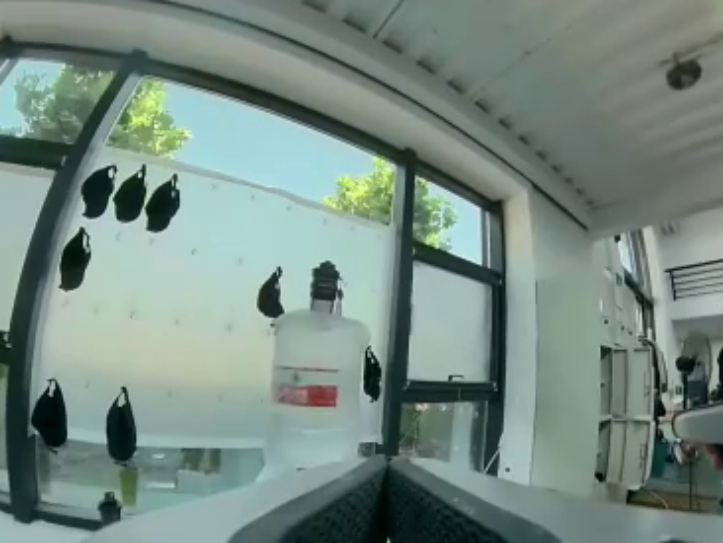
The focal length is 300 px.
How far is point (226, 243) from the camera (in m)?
1.24
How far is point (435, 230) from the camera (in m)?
1.94
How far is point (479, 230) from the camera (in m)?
2.21
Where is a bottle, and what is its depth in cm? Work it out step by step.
Location: (319, 350)
Endpoints: (273, 367), (362, 375)
Size in pixels = sqrt((362 - 273)^2 + (375 - 367)^2) = 89 px
Physical size: about 23.8 cm
Depth = focal length * physical size / size in pixels = 300 * 23.8 / 89 = 80.2 cm
